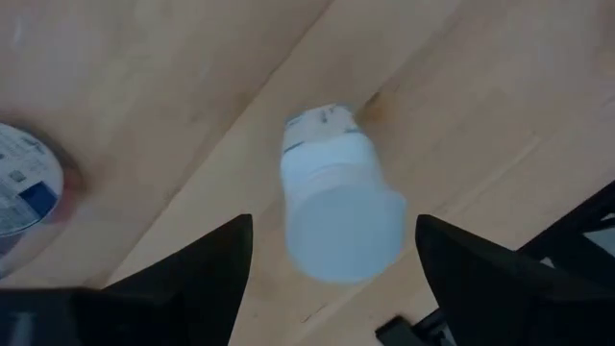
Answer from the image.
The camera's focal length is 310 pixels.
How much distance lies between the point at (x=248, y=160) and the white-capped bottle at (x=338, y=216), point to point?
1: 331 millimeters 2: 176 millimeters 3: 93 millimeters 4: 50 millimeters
3
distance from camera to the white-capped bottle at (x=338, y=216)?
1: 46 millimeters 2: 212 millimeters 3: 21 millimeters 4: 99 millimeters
4
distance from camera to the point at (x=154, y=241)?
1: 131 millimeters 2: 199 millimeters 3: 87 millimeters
2
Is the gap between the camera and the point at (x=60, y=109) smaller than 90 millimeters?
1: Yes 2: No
2
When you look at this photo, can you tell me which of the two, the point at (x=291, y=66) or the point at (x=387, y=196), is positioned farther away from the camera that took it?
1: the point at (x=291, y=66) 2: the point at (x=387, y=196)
1
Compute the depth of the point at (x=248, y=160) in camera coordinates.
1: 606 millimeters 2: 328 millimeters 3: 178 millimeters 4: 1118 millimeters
3
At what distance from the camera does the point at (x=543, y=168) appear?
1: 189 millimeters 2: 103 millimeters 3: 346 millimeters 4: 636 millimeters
1
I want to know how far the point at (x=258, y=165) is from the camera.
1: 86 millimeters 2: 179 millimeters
2
